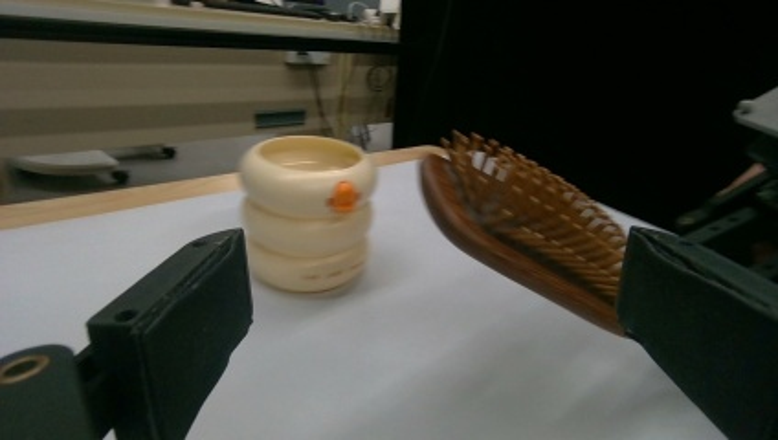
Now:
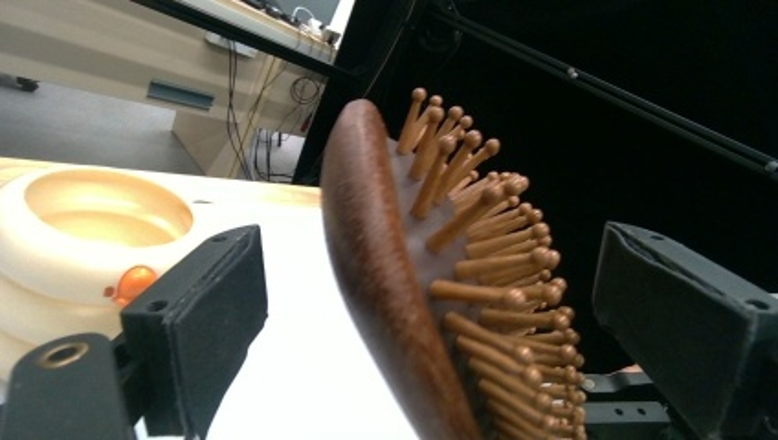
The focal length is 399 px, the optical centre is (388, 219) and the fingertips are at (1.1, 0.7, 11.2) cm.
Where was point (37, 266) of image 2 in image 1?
[284, 194]
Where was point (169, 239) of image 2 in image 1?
[352, 164]
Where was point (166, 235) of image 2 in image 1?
[349, 163]
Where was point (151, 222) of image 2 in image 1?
[337, 161]
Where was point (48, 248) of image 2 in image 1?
[287, 180]
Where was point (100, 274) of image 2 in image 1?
[321, 190]
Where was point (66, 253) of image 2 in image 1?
[299, 181]
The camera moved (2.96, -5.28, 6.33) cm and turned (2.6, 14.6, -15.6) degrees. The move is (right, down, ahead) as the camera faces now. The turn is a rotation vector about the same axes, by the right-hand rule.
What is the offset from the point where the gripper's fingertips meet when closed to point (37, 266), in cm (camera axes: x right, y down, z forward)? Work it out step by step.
Match in image 1: (284, 194)
Lens distortion: small
Without the rotation = (284, 194) rotated by (-2.6, -14.6, 15.6) degrees = (177, 166)
Disparity in x = 177 - 37 = 140 px
Pixels from centre = 177 - 388 = -211 px
Depth = (focal length * move right - pixels from centre * move ahead) / disparity = (399 * 2.96 - (-211) * 6.33) / 140 = (1181.04 - (-1335.63)) / 140 = 2516.67 / 140 = 18.0 cm
Right of the camera ≈ -16.0 cm
Down from the camera ≈ 2.2 cm
Offset = (right, down, depth) - fingertips = (-16.0, 2.2, 18.0) - (1.1, 0.7, 11.2) = (-17.1, 1.5, 6.8) cm
Between the fingers? no
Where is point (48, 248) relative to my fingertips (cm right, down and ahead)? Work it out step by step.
Match in image 1: (287, 180)
Lens distortion: small
Without the rotation = (287, 180) rotated by (-2.6, -14.6, 15.6) degrees = (185, 152)
Disparity in x = 185 - 48 = 137 px
Pixels from centre = 185 - 388 = -203 px
Depth = (focal length * move right - pixels from centre * move ahead) / disparity = (399 * 2.96 - (-203) * 6.33) / 137 = (1181.04 - (-1284.99)) / 137 = 2466.03 / 137 = 18.0 cm
Right of the camera ≈ -15.5 cm
Down from the camera ≈ 1.3 cm
Offset = (right, down, depth) - fingertips = (-15.5, 1.3, 18.0) - (1.1, 0.7, 11.2) = (-16.6, 0.6, 6.8) cm
Between the fingers? no
